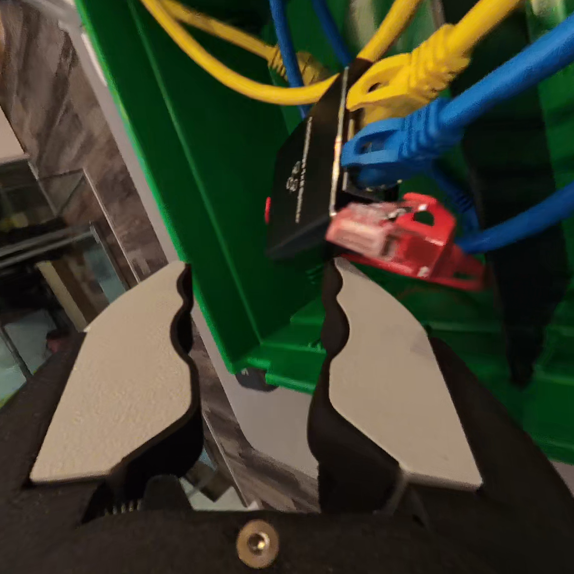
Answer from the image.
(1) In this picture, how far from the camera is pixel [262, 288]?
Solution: 0.227 meters
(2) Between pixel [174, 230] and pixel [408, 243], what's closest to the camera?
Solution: pixel [408, 243]
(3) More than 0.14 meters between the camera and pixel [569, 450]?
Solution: no
